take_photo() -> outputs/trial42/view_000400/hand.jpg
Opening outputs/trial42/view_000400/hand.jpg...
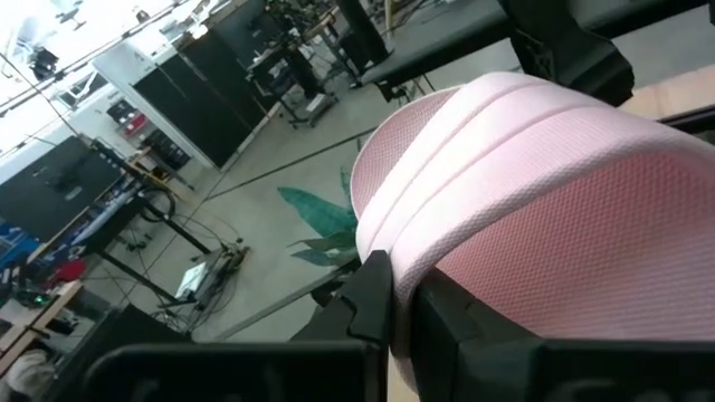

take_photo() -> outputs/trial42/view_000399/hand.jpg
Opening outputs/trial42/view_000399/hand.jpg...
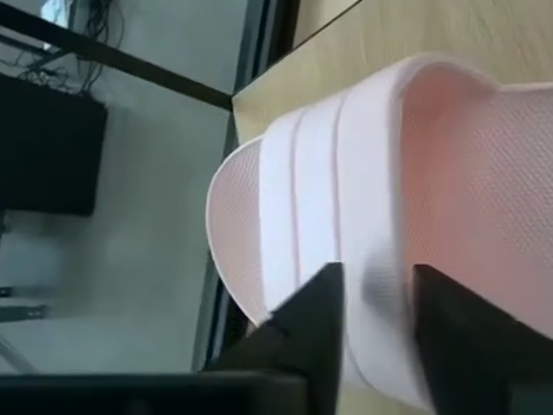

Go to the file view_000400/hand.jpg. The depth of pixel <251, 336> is 2.25 m.
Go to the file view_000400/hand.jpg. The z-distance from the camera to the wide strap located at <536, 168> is 0.08 m.
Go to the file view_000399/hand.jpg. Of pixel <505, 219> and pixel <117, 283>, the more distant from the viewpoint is pixel <117, 283>.
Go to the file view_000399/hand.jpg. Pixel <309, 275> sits 0.12 m from the camera.
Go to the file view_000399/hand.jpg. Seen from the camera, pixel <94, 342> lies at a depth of 2.26 m.
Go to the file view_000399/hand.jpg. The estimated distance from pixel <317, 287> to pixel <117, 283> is 2.24 m.
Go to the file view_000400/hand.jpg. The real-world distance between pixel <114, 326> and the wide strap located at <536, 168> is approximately 2.64 m.
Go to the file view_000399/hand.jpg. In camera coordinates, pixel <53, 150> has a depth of 2.25 m.
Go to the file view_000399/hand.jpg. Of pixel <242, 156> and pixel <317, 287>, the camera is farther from pixel <242, 156>.
